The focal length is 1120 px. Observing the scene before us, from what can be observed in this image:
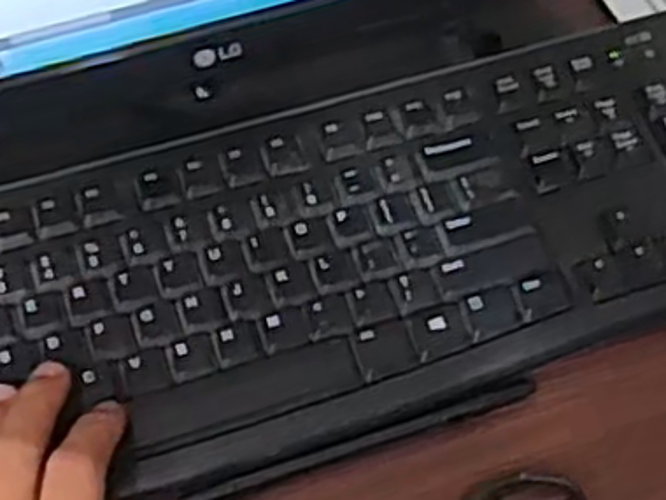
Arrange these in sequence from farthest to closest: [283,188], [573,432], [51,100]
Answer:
[51,100], [283,188], [573,432]

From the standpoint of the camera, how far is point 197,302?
46.2cm

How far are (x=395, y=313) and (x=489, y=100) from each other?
119 millimetres

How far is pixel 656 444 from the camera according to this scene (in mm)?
436

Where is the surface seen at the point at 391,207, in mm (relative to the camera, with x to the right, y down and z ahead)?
(25, -18, 485)

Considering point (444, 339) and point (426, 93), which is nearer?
point (444, 339)

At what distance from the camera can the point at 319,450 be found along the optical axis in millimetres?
441

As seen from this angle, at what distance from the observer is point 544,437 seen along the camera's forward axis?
438 mm

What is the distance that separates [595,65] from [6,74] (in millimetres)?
265

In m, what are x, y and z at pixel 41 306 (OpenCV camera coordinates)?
(-0.119, 0.023, 0.463)

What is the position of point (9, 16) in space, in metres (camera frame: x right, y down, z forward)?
(-0.119, -0.086, 0.424)

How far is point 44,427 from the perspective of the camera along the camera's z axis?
15.83 inches

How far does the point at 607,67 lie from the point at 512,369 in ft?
0.539

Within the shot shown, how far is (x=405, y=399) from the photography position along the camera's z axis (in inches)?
17.50

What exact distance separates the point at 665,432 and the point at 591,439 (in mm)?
30

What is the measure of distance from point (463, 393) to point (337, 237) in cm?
8.6

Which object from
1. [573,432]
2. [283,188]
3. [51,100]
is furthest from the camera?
[51,100]

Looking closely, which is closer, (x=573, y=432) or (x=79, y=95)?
(x=573, y=432)

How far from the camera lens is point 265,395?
44.6 centimetres

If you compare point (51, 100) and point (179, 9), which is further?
point (51, 100)

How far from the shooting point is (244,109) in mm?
553

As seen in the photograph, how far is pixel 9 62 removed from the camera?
17.18 inches

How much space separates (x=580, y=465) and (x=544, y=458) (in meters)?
0.014
